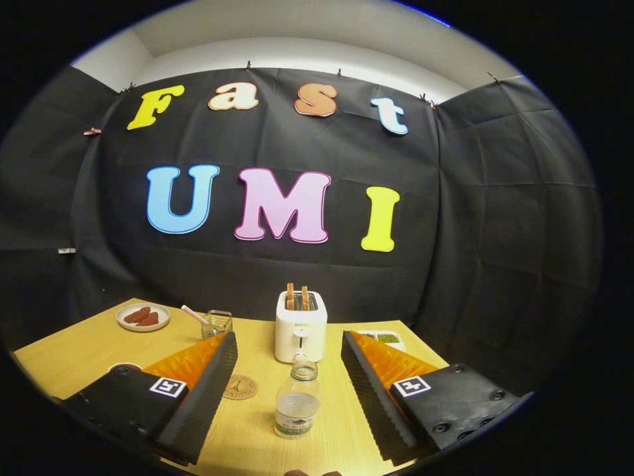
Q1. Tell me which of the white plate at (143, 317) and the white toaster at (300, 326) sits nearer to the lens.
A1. The white toaster

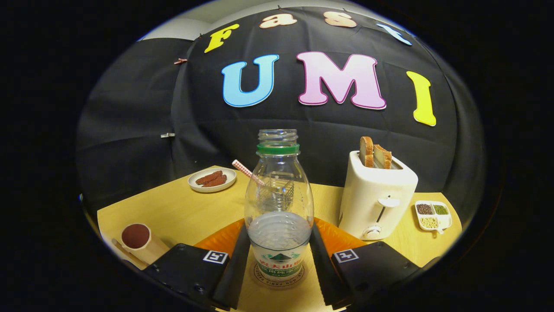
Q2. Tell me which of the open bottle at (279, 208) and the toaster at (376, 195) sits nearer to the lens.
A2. The open bottle

